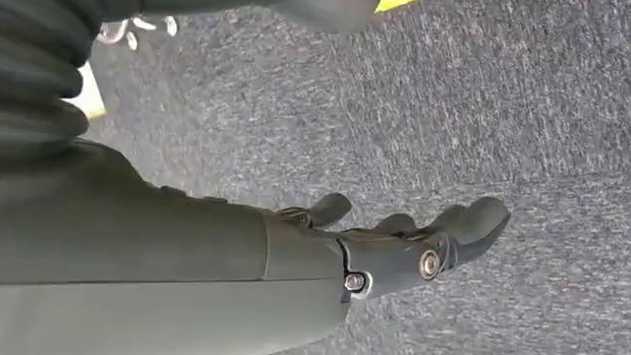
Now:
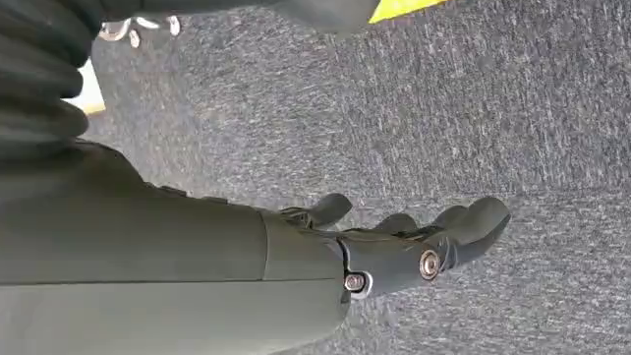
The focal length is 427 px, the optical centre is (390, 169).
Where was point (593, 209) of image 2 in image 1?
[594, 195]
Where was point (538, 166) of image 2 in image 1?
[538, 154]
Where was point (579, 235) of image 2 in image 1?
[581, 222]
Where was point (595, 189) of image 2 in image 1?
[596, 174]
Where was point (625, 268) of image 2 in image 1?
[628, 254]
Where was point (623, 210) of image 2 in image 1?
[625, 195]
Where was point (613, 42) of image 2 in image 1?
[610, 26]
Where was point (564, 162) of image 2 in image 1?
[564, 149]
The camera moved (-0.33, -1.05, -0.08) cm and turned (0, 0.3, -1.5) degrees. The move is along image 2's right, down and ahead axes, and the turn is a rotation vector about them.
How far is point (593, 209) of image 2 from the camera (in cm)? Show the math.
Same point in image 1: (594, 195)
Lens distortion: small
Corrected for the turn = (594, 195) rotated by (0, -0.3, 1.5) degrees = (591, 200)
Disparity in y = 200 - 209 = -9 px, too small to triangulate
Estimated depth ≈ 49.0 cm
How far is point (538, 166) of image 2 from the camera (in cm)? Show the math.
Same point in image 1: (538, 154)
Lens distortion: small
Corrected for the turn = (538, 154) rotated by (0, -0.3, 1.5) degrees = (536, 158)
Disparity in y = 158 - 166 = -8 px, too small to triangulate
Estimated depth ≈ 51.3 cm
